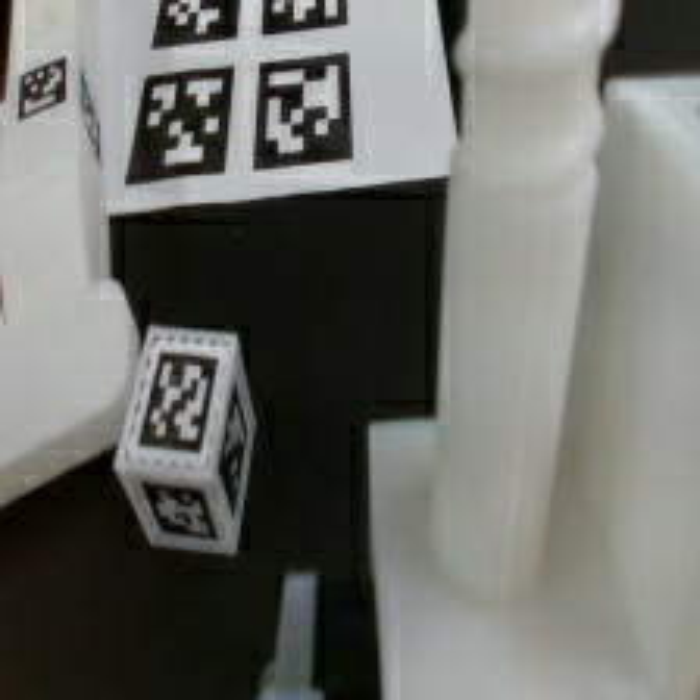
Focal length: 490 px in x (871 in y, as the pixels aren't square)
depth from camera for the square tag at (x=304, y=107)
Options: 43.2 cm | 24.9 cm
24.9 cm
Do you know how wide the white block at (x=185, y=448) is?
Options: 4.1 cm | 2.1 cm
4.1 cm
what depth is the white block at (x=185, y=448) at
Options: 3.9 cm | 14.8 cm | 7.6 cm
14.8 cm
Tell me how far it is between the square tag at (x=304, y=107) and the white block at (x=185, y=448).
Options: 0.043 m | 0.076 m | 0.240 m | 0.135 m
0.135 m
